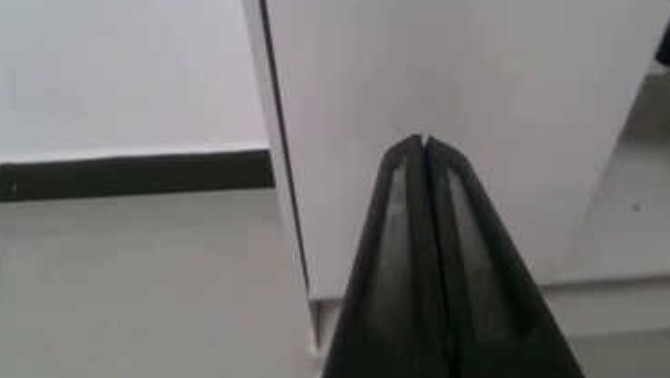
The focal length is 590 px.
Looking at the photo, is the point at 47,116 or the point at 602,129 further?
the point at 47,116

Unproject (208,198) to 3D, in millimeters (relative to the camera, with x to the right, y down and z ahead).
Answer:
(-148, 10, 702)

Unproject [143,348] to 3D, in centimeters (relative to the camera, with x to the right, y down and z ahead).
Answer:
(-19.3, 16.0, 60.6)

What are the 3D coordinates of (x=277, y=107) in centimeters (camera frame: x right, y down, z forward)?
(-3.2, -4.5, 33.0)

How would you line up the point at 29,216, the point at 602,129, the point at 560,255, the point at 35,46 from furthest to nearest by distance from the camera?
the point at 29,216 → the point at 35,46 → the point at 560,255 → the point at 602,129

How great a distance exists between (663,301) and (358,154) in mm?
433

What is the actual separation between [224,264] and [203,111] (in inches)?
6.61

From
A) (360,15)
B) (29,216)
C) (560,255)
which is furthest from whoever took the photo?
(29,216)

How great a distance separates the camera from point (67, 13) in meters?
0.55

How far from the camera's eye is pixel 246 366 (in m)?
0.59

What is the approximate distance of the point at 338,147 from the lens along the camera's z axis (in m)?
0.36

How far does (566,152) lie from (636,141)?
9.85 inches

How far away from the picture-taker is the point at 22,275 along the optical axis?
2.162ft

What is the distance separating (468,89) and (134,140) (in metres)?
0.44

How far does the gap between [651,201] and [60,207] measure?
0.64m

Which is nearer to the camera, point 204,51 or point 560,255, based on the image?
point 560,255

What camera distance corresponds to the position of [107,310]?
63.1cm

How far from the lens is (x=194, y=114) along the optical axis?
63.5 centimetres

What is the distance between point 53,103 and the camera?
62.2 cm

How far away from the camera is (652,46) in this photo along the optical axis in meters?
0.31

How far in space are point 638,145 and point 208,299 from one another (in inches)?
18.51

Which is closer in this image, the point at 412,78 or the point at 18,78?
the point at 412,78

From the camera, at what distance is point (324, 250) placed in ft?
1.43
